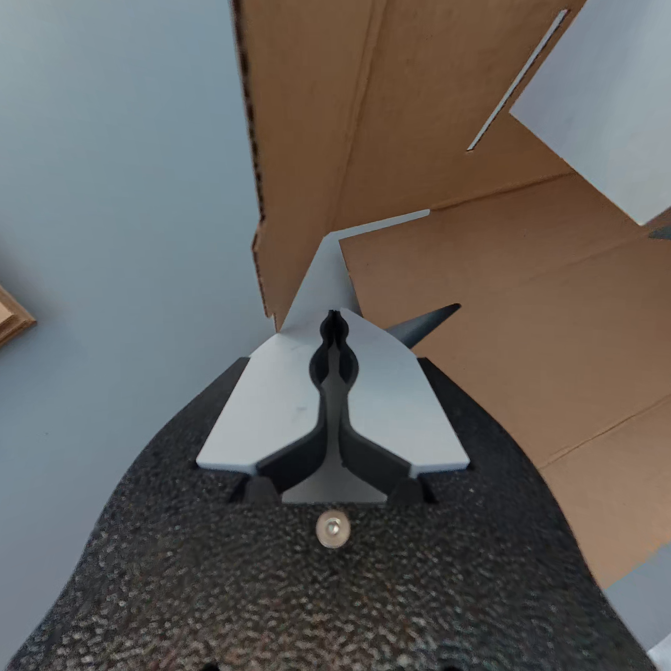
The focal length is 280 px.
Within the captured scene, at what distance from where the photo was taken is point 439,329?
152 millimetres

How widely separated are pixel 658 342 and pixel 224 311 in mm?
251

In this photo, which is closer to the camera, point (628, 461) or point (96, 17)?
point (96, 17)

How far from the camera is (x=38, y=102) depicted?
11.8 cm

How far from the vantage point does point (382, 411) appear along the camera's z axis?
75 mm

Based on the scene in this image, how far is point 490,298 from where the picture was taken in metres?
0.155

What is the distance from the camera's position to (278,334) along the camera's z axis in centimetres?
10.6

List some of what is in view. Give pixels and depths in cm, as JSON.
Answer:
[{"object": "grey table", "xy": [109, 217], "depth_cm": 12.5}, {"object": "box", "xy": [508, 308], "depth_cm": 15.8}]

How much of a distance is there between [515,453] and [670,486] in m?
0.174

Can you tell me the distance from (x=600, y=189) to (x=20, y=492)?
0.764ft

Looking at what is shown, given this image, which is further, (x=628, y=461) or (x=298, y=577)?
(x=628, y=461)

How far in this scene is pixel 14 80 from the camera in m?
0.116

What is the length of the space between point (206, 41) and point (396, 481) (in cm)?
19.5

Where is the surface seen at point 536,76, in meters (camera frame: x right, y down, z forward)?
(0.051, -0.065, 0.071)

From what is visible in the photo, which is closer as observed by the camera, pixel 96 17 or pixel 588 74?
pixel 588 74

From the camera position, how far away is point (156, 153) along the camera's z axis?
12.7cm

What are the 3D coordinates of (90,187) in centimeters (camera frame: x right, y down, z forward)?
(-10.7, -6.5, 12.3)

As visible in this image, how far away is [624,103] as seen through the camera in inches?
2.38
